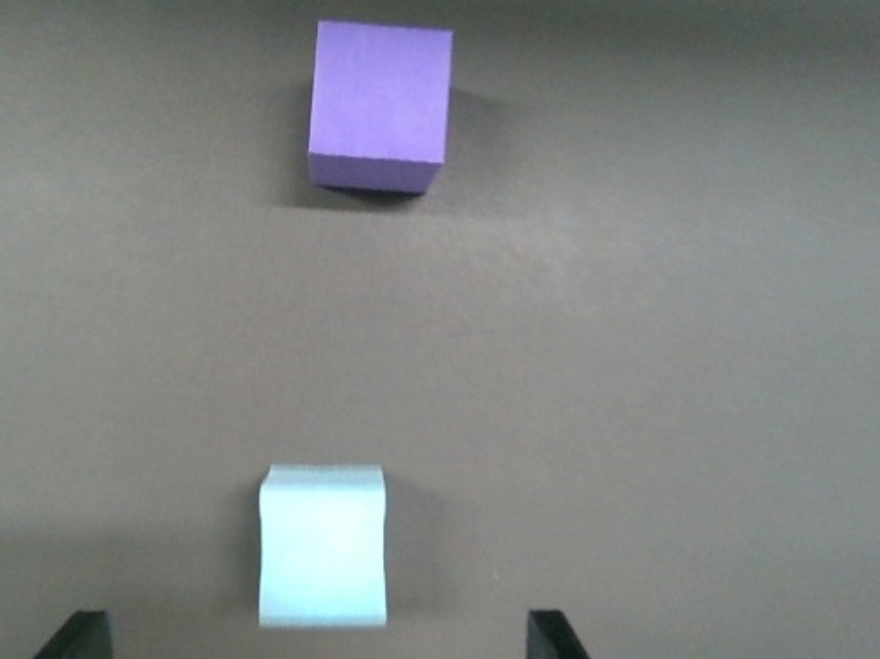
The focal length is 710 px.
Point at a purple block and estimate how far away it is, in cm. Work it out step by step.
Location: (380, 77)
Opposite edges: (373, 188), (386, 26)
Apparent span = sqrt((386 - 373)^2 + (188 - 26)^2) = 163 px
Actual span ≈ 7.5 cm
Distance = focal length * actual span / apparent span = 710 * 7.5 / 163 = 32.7 cm
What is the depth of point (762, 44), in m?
0.382
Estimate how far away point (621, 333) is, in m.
0.387
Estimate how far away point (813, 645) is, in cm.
39.7
